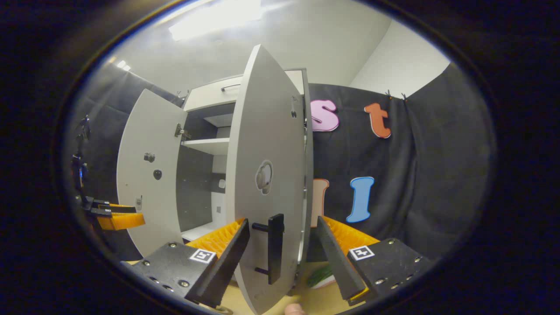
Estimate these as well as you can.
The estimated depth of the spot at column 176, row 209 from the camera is 414 millimeters.
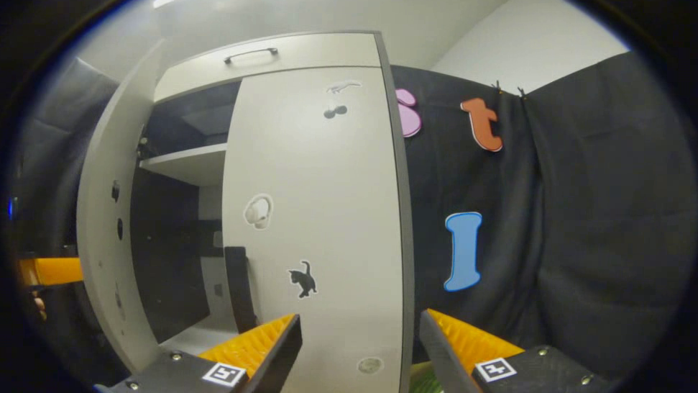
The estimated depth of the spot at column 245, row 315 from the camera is 240 millimeters.
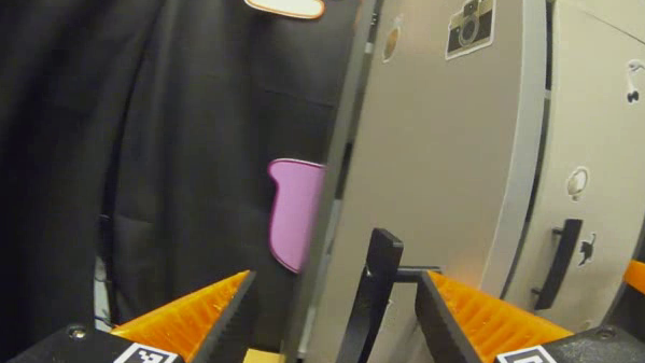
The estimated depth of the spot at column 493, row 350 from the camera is 84 millimeters.
